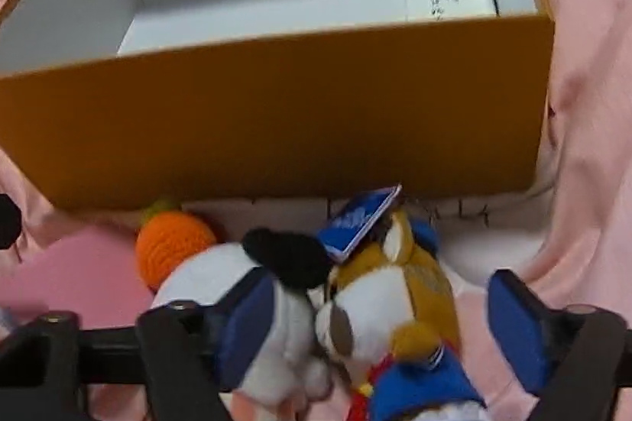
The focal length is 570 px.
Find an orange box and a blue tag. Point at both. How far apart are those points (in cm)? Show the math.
Orange box: pixel (269, 105), depth ≈ 24.7 cm
Blue tag: pixel (364, 231), depth ≈ 22.5 cm
Difference in the image plane ≈ 6.7 cm
Depth difference = 24.7 - 22.5 = 2.2 cm
Distance = sqrt(difference in the image plane^2 + depth difference^2) = sqrt(6.7^2 + 2.2^2) = 7.1 cm
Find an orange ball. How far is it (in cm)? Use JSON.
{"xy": [173, 245], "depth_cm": 25.8}
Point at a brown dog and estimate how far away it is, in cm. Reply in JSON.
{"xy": [391, 295], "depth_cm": 20.6}
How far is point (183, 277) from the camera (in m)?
0.228
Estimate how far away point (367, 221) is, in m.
0.228
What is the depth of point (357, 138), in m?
0.262
